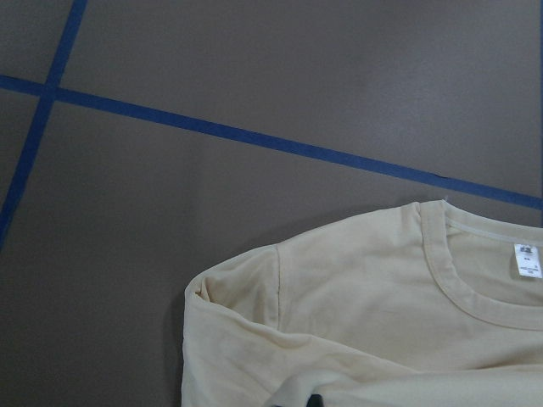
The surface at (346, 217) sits 29.8 centimetres from the camera.
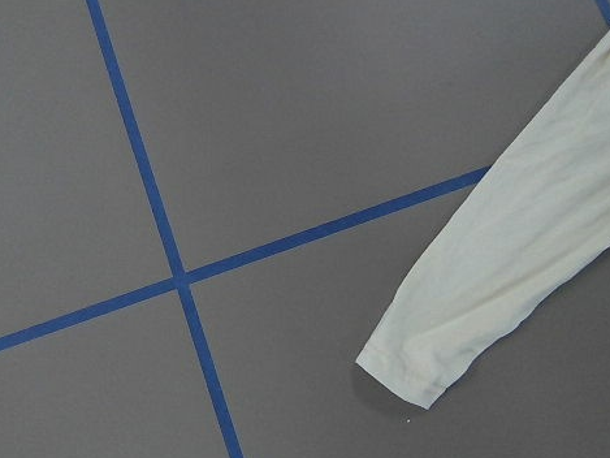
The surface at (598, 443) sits 45.5 centimetres from the camera.
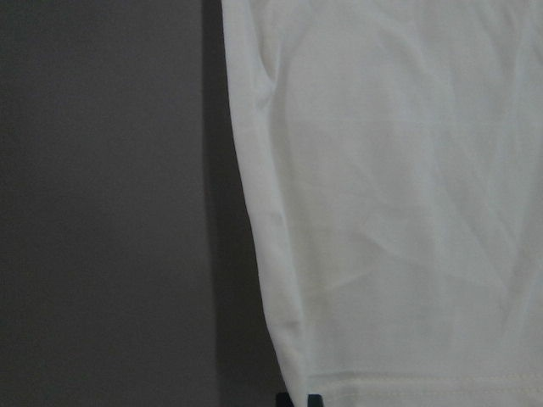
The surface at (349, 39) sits 18.3 centimetres from the camera.
